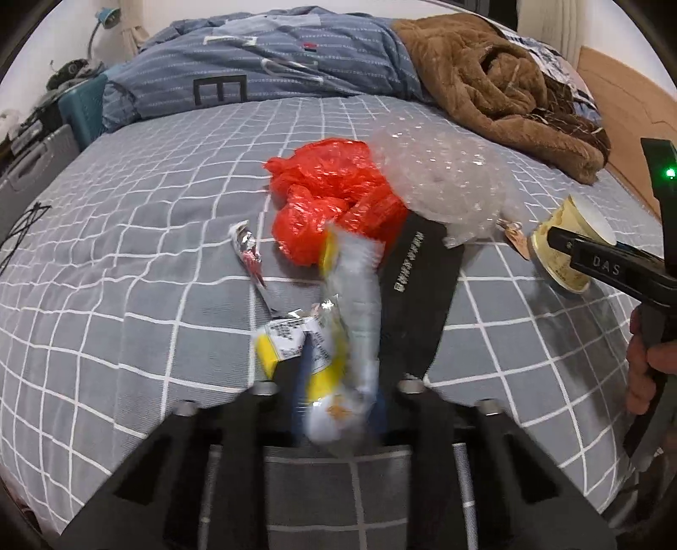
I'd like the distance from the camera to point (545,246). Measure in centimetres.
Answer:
17.6 cm
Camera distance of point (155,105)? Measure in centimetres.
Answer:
48.3 cm
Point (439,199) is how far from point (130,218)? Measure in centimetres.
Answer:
27.7 cm
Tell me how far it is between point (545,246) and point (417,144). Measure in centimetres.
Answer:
17.0 cm
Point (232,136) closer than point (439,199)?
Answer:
no
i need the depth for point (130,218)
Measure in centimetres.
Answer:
20.1 cm
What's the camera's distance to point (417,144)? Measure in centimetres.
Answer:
10.3 cm
